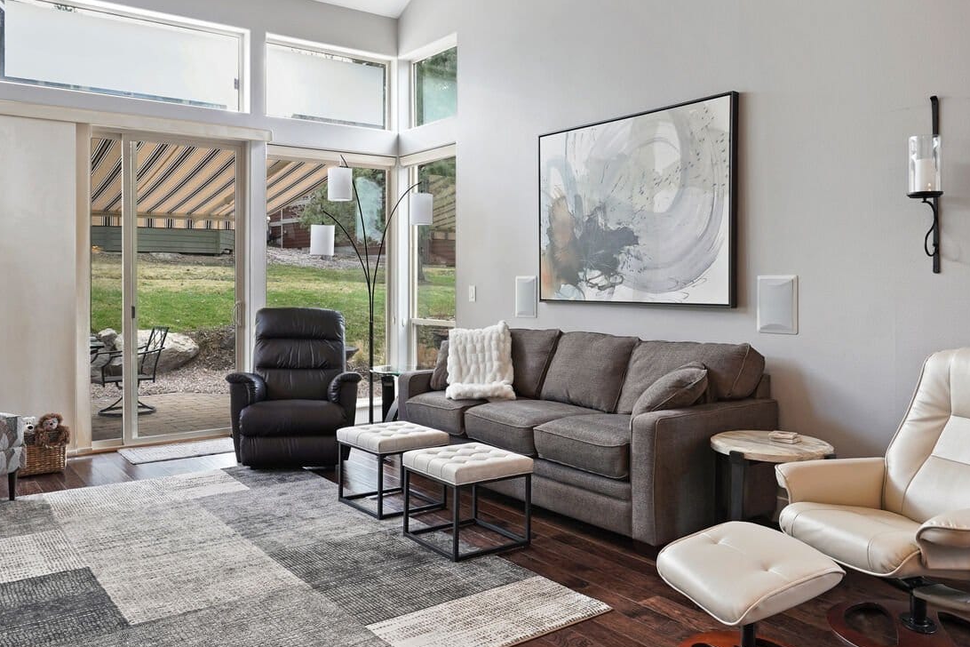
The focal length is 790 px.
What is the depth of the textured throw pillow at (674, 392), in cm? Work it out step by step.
Edge pixels: (635, 401), (707, 389)
Real size ≈ 34.5 cm
Size in pixels = √((707 − 635)² + (401 − 389)²) = 73 px
Depth = focal length × real size ÷ size in pixels = 790 × 34.5 ÷ 73 = 373.4 cm
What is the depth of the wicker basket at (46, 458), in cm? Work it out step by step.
Edge pixels: (23, 460), (66, 460)
Real size ≈ 27.6 cm
Size in pixels = 66 − 23 = 43 px
Depth = focal length × real size ÷ size in pixels = 790 × 27.6 ÷ 43 = 507.1 cm
